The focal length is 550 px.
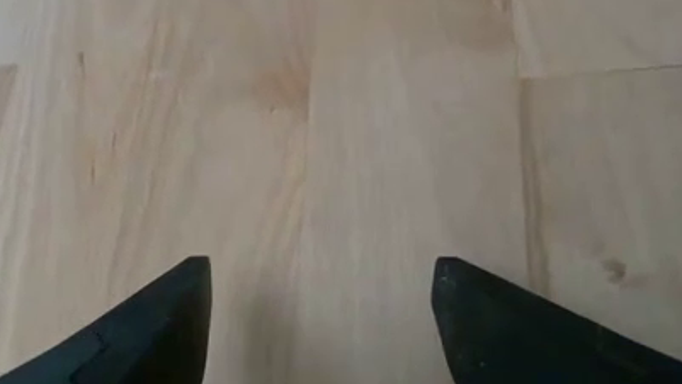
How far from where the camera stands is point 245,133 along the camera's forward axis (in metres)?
0.13

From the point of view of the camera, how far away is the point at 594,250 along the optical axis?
0.11m

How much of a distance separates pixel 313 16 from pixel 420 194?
0.05m

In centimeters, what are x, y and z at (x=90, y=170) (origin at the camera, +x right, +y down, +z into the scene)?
(-6.5, -0.6, 13.7)

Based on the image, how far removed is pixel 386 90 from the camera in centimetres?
12.8

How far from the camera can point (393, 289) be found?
114mm

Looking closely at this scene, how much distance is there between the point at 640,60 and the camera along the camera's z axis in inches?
4.73

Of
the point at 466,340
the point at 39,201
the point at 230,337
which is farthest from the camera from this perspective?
the point at 39,201

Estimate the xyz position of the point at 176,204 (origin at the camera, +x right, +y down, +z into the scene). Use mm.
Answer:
(-40, 3, 129)

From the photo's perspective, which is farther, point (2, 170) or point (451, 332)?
point (2, 170)

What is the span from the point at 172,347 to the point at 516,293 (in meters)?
0.05

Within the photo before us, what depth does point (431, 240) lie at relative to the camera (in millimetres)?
116

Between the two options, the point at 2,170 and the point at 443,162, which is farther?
the point at 2,170

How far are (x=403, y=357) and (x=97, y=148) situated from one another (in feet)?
0.30

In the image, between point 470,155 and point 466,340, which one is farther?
point 470,155

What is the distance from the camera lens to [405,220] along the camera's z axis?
0.12 meters

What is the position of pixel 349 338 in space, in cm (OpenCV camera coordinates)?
(0.1, 3.0, 11.2)

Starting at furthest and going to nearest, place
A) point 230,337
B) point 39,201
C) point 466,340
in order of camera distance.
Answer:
point 39,201 > point 230,337 > point 466,340

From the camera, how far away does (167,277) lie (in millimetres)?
92

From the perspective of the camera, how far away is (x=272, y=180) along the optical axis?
126 millimetres

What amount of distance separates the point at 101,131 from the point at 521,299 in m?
0.11

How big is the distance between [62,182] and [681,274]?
138 millimetres

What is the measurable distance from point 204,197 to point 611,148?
0.09 metres
